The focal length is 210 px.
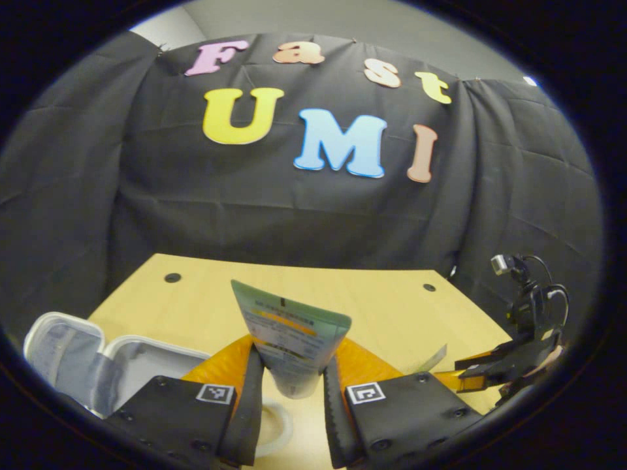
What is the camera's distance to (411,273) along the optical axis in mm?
873

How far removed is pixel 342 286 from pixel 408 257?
1.901ft

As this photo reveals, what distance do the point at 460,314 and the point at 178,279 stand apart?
3.238 ft

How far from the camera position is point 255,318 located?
84 millimetres

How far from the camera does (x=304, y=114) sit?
0.85 meters

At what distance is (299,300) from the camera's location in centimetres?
58.0

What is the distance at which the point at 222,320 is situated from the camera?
0.44m

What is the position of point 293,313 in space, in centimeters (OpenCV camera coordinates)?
(-0.7, 3.4, 7.6)

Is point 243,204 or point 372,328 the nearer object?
point 372,328

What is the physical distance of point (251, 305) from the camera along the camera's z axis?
83mm

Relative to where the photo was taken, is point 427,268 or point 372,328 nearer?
point 372,328

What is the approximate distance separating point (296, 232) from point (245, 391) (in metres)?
0.91

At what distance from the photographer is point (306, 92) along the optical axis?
0.81 meters

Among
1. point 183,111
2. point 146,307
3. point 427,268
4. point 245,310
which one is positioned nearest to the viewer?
point 245,310

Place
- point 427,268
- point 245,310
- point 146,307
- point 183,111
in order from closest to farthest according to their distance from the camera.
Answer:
point 245,310 < point 146,307 < point 183,111 < point 427,268

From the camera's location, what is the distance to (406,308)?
0.60 metres

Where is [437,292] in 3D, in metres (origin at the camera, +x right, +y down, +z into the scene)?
(0.516, 0.258, 0.719)

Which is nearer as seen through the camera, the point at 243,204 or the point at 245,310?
the point at 245,310

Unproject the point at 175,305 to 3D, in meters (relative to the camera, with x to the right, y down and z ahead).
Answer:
(-0.366, 0.215, 0.441)

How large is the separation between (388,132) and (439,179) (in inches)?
16.45

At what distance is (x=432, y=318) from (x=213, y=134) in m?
1.23

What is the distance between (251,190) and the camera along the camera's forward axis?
900mm

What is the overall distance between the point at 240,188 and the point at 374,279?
729 millimetres
